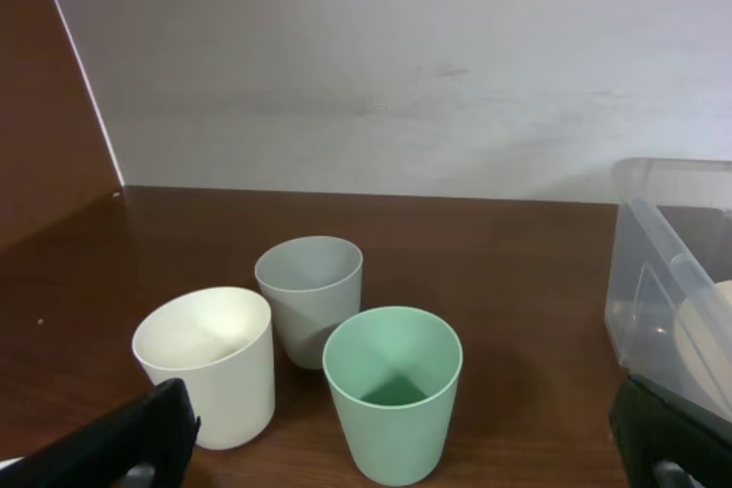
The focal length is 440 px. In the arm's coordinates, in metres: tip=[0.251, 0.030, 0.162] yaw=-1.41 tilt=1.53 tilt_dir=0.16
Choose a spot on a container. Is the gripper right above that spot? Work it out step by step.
Container: pixel (724, 221)
Going straight down, the gripper lands: below the picture
Error right in the picture ~ 0.249 m
Error up in the picture ~ 0.245 m
Picture right, in the arm's axes = (cos(yaw), sin(yaw)) = (cos(-1.41), sin(-1.41)) = (0.160, -0.987)
Picture up, in the arm's axes = (-sin(yaw), cos(yaw)) = (0.987, 0.160)
Move = error right * picture right + error up * picture up = 0.249 * (0.160, -0.987) + 0.245 * (0.987, 0.160) = (0.282, -0.207) m
Goal = tip + move = (0.251, 0.030) + (0.282, -0.207) = (0.533, -0.177) m
Distance to move = sqrt(0.282**2 + (-0.207)**2) = 0.350 m
Lined up (within 0.02 m)? 0.350 >= 0.02, so no
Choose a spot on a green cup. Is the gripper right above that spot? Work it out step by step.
Green cup: pixel (393, 357)
Going straight down, the gripper lands: below the picture
Error right in the picture ~ -0.010 m
Error up in the picture ~ 0.150 m
Picture right, in the arm's axes = (cos(yaw), sin(yaw)) = (cos(-1.41), sin(-1.41)) = (0.160, -0.987)
Picture up, in the arm's axes = (-sin(yaw), cos(yaw)) = (0.987, 0.160)
Move = error right * picture right + error up * picture up = -0.010 * (0.160, -0.987) + 0.150 * (0.987, 0.160) = (0.146, 0.034) m
Goal = tip + move = (0.251, 0.030) + (0.146, 0.034) = (0.397, 0.064) m
Distance to move = sqrt(0.146**2 + 0.034**2) = 0.150 m
Lined up (within 0.02 m)? 0.150 >= 0.02, so no
